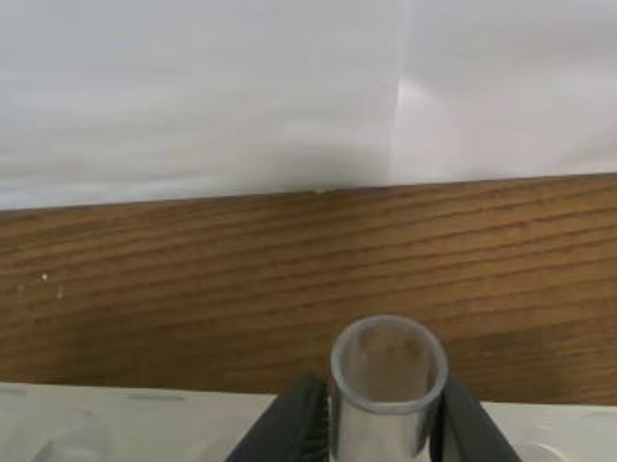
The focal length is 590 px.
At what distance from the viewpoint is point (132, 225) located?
0.275m

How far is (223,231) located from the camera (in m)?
0.269

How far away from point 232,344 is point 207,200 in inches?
3.02

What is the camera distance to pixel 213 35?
213mm

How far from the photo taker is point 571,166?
270 mm

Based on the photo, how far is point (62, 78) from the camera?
0.229m

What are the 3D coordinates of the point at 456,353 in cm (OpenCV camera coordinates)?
(5.8, 4.8, 22.4)

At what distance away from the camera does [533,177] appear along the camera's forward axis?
0.275 m

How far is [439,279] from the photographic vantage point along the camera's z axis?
0.245 metres

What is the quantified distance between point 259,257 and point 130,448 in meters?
0.143

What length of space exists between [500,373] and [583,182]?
0.112 meters

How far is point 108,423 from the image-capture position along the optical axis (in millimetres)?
123

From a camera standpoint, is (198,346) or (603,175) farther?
(603,175)

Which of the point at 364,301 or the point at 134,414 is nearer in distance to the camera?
the point at 134,414

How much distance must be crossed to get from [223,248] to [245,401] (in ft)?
0.473

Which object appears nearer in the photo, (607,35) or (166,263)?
(607,35)

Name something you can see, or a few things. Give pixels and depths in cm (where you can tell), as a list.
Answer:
- clear test tube (389,387)
- white wall (380,24): 20.9 cm

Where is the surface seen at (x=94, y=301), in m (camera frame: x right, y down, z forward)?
(-0.086, 0.029, 0.252)
